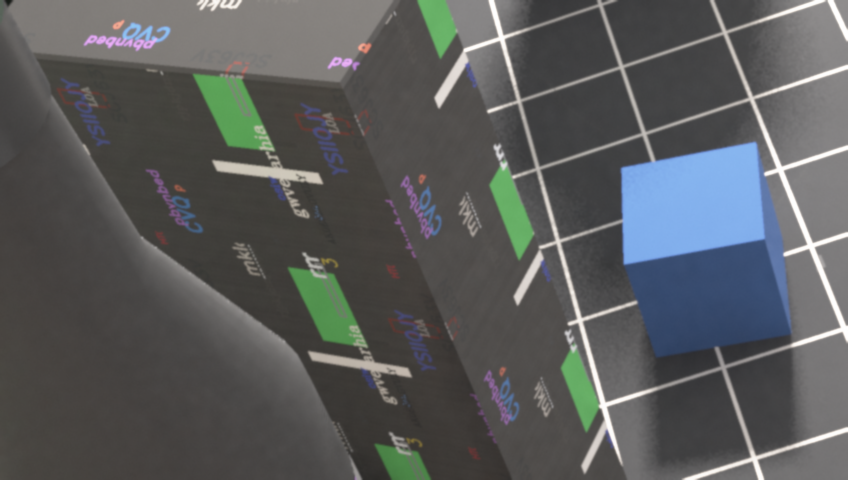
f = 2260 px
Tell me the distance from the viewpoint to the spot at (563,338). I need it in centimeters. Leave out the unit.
49.5

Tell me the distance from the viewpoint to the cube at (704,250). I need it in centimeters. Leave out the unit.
53.2

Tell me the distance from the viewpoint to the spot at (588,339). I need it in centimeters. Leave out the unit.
57.0

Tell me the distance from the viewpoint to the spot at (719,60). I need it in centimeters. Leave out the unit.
63.0

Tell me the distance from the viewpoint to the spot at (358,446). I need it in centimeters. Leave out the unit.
50.1

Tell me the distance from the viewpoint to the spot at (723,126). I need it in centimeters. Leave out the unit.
61.0

